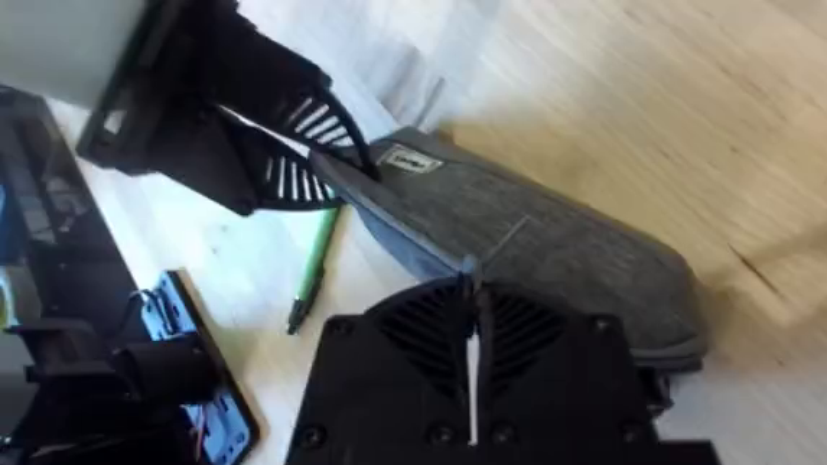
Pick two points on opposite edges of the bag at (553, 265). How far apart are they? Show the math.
True size ~ 21.4 cm
Endpoints: (312, 153), (706, 337)
Apparent size = sqrt((706 - 312)**2 + (337 - 153)**2) = 435 px
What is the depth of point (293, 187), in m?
0.290
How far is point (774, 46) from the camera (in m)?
0.249
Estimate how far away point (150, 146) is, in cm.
25.5
